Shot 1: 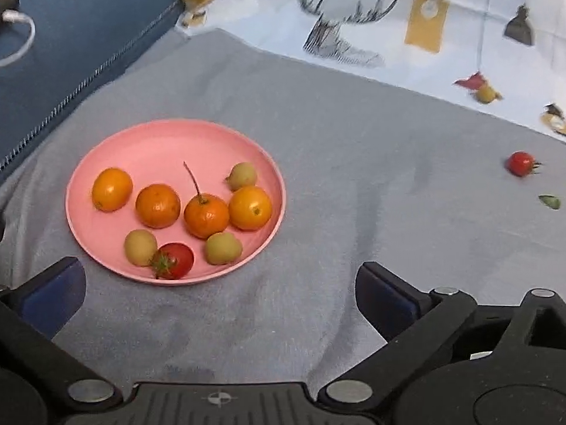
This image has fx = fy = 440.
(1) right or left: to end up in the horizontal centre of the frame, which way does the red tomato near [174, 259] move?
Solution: Right
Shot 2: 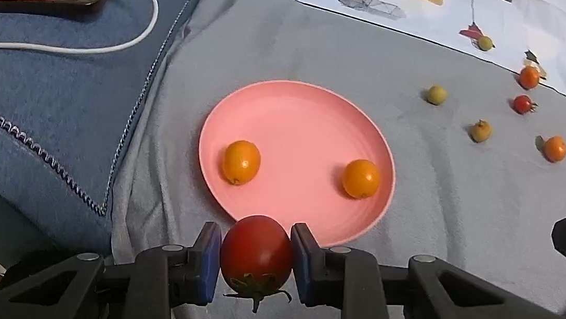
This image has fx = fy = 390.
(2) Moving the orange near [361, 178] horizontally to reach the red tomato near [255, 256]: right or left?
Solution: Left
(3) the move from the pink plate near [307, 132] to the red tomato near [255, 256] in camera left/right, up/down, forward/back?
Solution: Left 5.5 centimeters; down 4.9 centimeters; back 28.7 centimeters
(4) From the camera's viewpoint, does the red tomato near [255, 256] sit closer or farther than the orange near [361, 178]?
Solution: Closer
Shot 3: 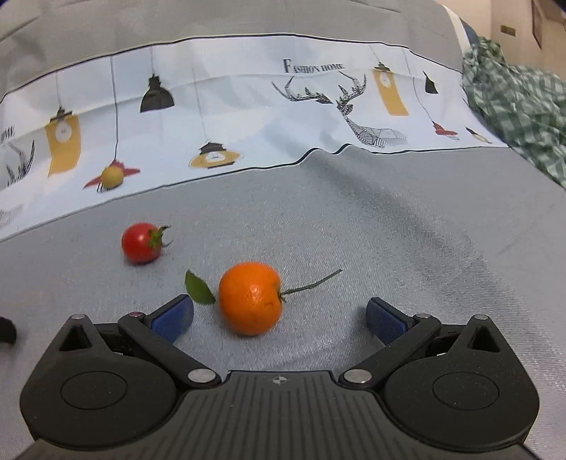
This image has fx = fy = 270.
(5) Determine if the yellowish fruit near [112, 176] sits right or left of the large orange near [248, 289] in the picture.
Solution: Left
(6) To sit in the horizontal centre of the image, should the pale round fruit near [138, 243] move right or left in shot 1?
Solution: Right
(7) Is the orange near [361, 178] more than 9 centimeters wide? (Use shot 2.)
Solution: Nope
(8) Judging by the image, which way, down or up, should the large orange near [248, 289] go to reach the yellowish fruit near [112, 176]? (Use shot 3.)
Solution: Up
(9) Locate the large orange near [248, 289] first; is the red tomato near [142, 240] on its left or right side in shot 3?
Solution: Left
